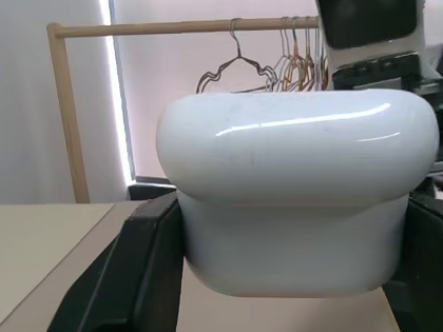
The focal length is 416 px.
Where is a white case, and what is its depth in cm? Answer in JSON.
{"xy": [297, 188], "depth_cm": 7.9}
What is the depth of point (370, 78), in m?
0.18
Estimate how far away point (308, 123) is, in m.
0.08
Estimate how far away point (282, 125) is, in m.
0.08
